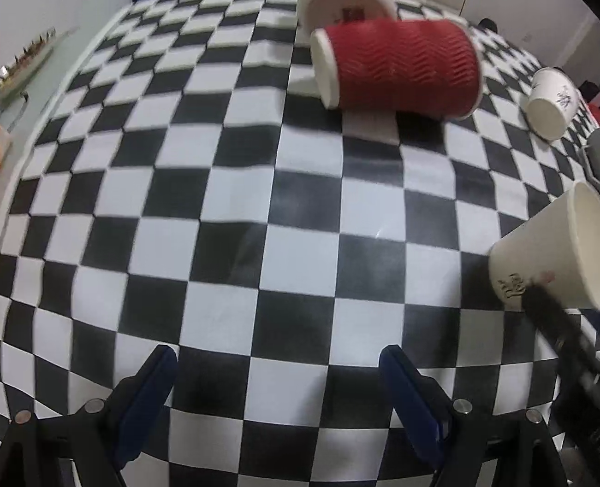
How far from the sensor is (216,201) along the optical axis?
19.9 cm

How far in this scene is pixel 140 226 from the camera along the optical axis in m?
0.19

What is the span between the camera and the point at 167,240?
0.621ft

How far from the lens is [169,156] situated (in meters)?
0.21

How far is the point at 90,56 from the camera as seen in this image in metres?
0.28

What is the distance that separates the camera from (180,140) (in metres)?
0.22
